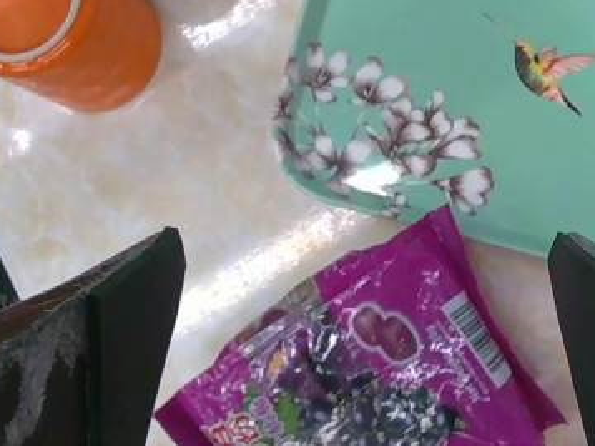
### Viewed in portrait after an anticlockwise quarter-turn, does the white barcode lie toward the top or bottom?
top

### Cropping slivers off the image's lower edge, which object is lost sooner, the white barcode or the purple pouch?
the purple pouch

### After a pan to centre the white barcode that stops halfway, on which side of centre does the white barcode remain, right or left?
right

